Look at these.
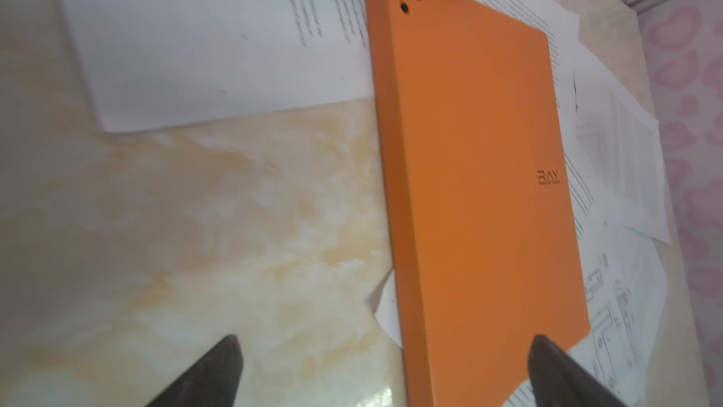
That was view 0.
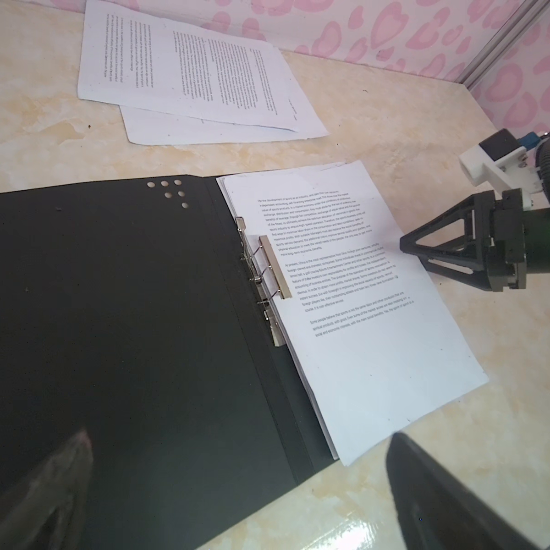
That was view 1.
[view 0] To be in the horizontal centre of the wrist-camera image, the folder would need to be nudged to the left.
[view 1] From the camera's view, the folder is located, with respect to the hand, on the left.
